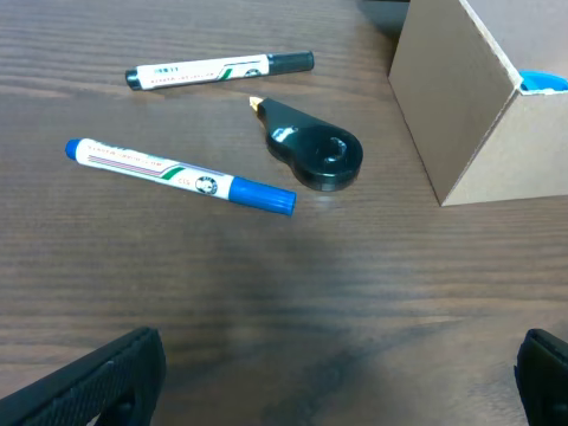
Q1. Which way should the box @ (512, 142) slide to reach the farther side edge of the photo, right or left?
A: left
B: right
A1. A: left

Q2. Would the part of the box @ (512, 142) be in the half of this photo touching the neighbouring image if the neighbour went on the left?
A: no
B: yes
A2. A: no

